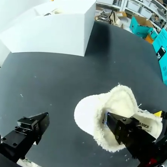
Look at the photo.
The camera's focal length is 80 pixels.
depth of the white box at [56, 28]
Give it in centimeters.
about 15.1cm

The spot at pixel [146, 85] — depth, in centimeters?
about 21.5cm

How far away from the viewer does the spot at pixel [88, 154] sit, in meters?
about 0.142m

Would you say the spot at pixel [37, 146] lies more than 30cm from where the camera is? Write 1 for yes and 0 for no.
0

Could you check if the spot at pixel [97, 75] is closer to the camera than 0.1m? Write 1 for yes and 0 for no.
0

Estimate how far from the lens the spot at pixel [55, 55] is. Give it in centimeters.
about 24.5cm

